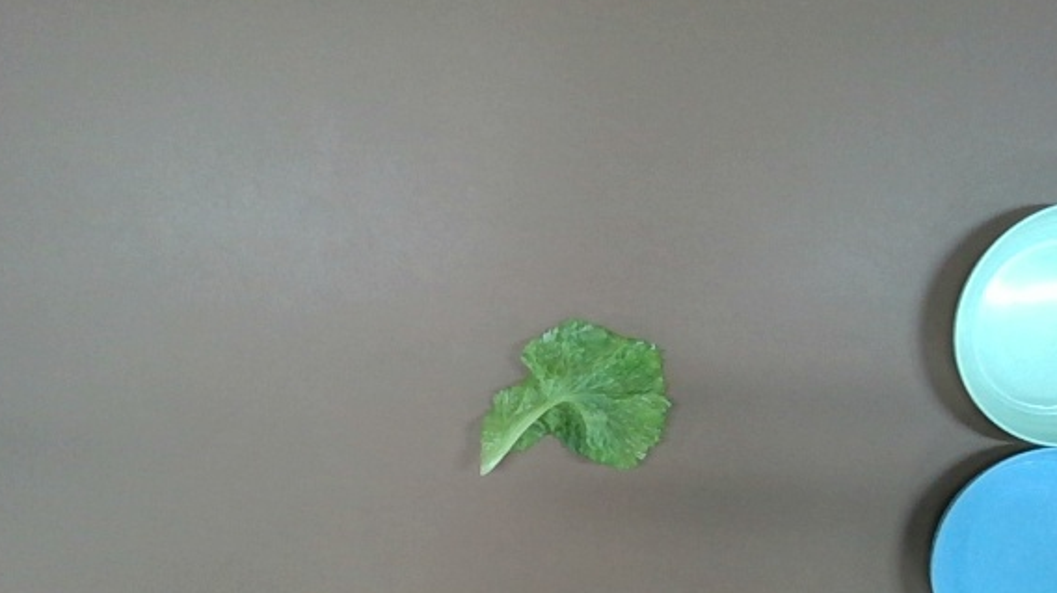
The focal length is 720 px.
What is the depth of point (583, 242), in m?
0.592
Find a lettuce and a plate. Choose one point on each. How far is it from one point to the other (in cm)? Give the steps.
Lettuce: at (594, 387), depth ~ 59.1 cm
Plate: at (1028, 329), depth ~ 58.9 cm
Gap in the image plane ~ 36.1 cm
Depth gap = 59.1 - 58.9 = 0.2 cm
Distance = sqrt(gap in the image plane**2 + depth gap**2) = sqrt(36.1**2 + 0.2**2) = 36.1 cm
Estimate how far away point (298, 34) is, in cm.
57.0
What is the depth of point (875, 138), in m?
0.579
